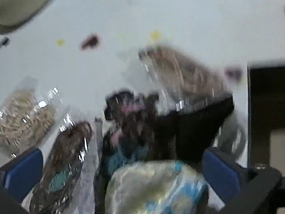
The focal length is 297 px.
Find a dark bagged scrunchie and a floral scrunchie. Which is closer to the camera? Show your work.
Dark bagged scrunchie: pixel (63, 173), depth ≈ 30.6 cm
Floral scrunchie: pixel (132, 127), depth ≈ 25.2 cm
Compare the depths: 25.2 < 30.6
Answer: floral scrunchie
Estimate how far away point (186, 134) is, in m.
0.246
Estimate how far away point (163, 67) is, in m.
0.309
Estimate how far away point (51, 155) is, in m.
0.327
